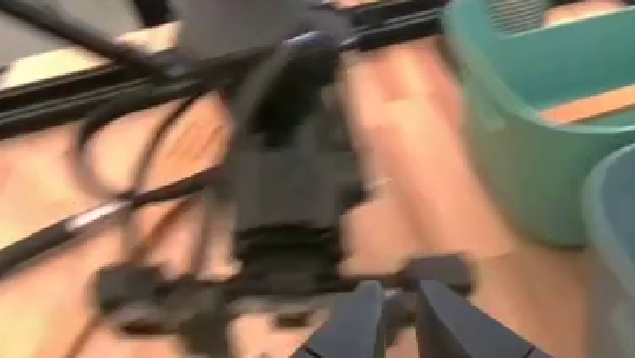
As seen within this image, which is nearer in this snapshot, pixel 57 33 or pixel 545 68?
pixel 545 68

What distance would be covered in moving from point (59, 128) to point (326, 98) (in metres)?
0.42

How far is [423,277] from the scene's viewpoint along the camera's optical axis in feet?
0.79

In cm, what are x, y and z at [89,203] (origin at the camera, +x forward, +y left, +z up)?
(47.9, 20.0, -2.2)

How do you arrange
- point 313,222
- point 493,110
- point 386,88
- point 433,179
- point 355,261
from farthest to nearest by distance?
point 386,88 > point 433,179 > point 355,261 > point 493,110 > point 313,222

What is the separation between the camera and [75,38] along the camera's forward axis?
0.54 m

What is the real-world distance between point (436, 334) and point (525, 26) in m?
0.41

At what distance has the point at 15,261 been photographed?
427mm

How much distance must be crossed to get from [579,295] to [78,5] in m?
1.01

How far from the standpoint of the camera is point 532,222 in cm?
32.8

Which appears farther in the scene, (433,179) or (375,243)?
(433,179)

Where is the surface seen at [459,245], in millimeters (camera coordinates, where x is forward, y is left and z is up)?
(368, -102, -48)

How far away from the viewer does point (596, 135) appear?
0.25 m

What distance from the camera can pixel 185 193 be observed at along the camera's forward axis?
462mm

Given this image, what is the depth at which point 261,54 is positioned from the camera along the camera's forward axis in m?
0.23

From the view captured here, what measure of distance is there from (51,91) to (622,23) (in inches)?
22.43

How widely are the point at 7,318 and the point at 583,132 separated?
16.16 inches

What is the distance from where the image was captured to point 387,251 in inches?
14.84

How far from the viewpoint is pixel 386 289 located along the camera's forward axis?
0.25m

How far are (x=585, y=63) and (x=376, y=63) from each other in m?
0.21

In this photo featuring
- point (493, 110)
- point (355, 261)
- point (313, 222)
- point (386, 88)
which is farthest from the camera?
point (386, 88)

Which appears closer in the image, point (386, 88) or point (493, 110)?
point (493, 110)

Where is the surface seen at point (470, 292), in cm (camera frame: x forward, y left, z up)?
(24.1, -7.3, -5.4)
